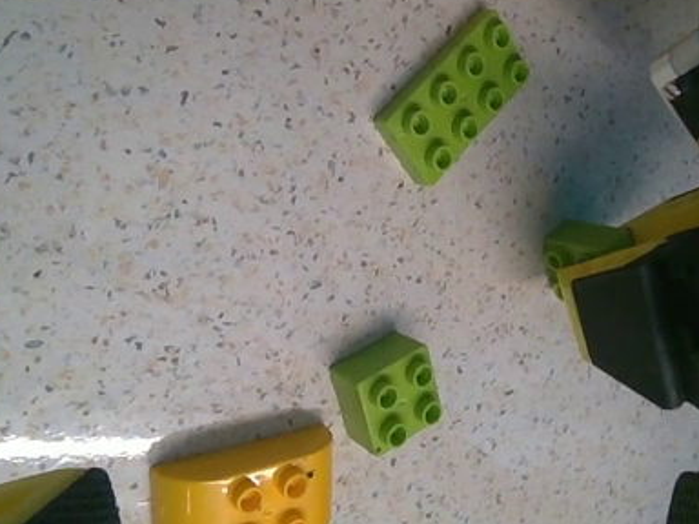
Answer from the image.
> If the gripper must move toward the yellow lego at 233,504, should it shift left or right in this view?
left
> If the yellow lego at 233,504 is struck on the side facing away from the small green brick at 445,108, which way does it get knocked from the camera's view, left or right?
right
